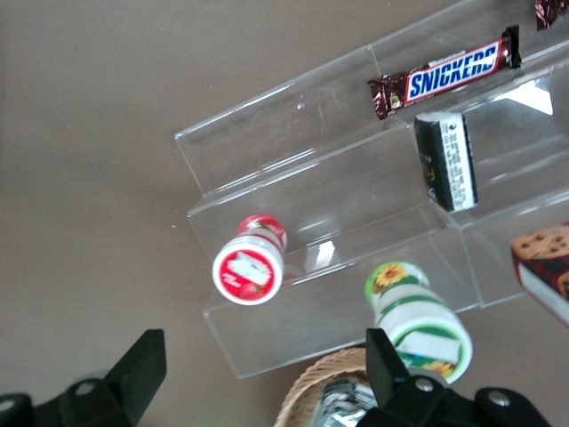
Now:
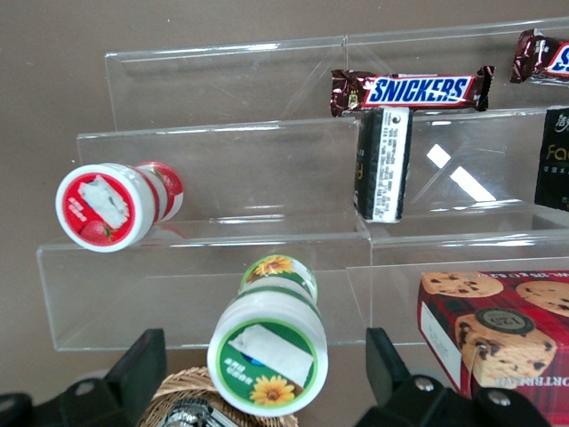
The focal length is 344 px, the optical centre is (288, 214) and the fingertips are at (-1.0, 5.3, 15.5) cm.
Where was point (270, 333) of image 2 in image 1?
[423, 335]
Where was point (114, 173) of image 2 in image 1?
[249, 246]
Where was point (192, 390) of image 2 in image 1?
[333, 375]
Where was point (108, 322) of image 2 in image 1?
[271, 349]
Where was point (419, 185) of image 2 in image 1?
[478, 160]
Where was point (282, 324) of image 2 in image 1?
[429, 326]
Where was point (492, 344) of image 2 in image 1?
out of view
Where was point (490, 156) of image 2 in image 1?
[539, 114]
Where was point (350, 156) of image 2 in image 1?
[412, 155]
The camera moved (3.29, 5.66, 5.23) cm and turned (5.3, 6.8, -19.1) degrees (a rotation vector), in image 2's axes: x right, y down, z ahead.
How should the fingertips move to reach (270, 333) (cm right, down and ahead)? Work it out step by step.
Match in image 1: (423, 335)
Lens distortion: small
With the camera's turn undone = (423, 335) rotated by (-5.3, -6.8, 19.1) degrees = (331, 399)
Shift in y = 399 − 333 = 66 px
Pixels from centre = 399 − 214 = 185 px
Depth = (focal length × move down − pixels from centre × move ahead) ÷ shift = (344 × 5.66 − 185 × 5.23) ÷ 66 = (1947.04 − 967.55) ÷ 66 = 979.49 ÷ 66 = 14.8 cm
Right of the camera = (x − centre x) × depth ÷ focal length = (270 − 288) × 14.8 ÷ 344 = -0.8 cm
Down from the camera = (y − centre y) × depth ÷ focal length = (333 − 214) × 14.8 ÷ 344 = 5.1 cm
Offset = (right, down, depth) − fingertips = (-0.8, 5.1, 14.8) − (-1.0, 5.3, 15.5) = (0.2, -0.2, -0.7) cm
Is that point where the fingertips would close? yes
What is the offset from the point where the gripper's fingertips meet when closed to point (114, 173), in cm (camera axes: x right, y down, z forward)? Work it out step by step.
Match in image 1: (249, 246)
Lens distortion: small
With the camera's turn undone = (249, 246) rotated by (-5.3, -6.8, 19.1) degrees = (193, 257)
Shift in y = 257 − 173 = 84 px
Pixels from centre = 257 − 214 = 43 px
Depth = (focal length × move down − pixels from centre × move ahead) ÷ shift = (344 × 5.66 − 43 × 5.23) ÷ 84 = (1947.04 − 224.89) ÷ 84 = 1722.15 ÷ 84 = 20.5 cm
Right of the camera = (x − centre x) × depth ÷ focal length = (114 − 288) × 20.5 ÷ 344 = -10.4 cm
Down from the camera = (y − centre y) × depth ÷ focal length = (173 − 214) × 20.5 ÷ 344 = -2.4 cm
Offset = (right, down, depth) − fingertips = (-10.4, -2.4, 20.5) − (-1.0, 5.3, 15.5) = (-9.4, -7.7, 5.0) cm
Is that point where the fingertips would close? no
